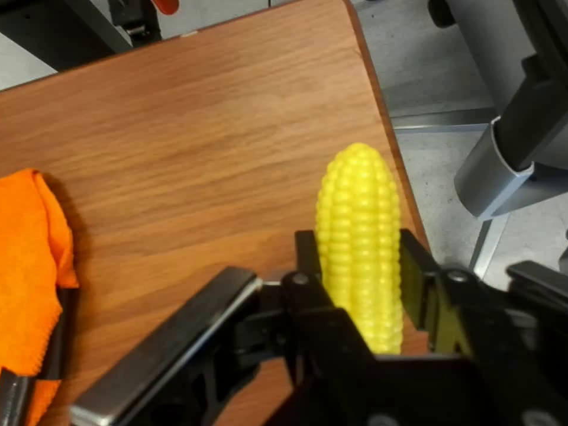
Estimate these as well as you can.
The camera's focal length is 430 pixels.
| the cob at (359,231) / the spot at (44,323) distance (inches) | 7 |
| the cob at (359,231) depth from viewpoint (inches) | 6 |
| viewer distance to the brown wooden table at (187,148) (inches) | 10 |
